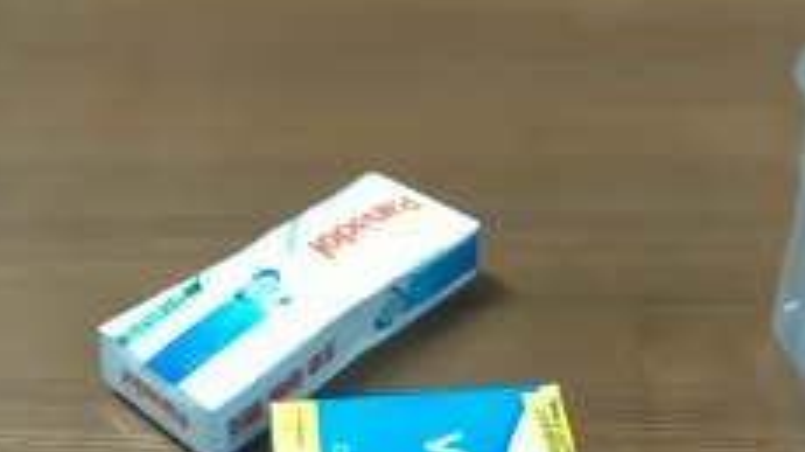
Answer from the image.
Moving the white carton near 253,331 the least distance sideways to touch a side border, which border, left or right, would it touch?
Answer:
left
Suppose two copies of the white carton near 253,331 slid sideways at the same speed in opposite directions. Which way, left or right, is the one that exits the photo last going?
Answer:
right
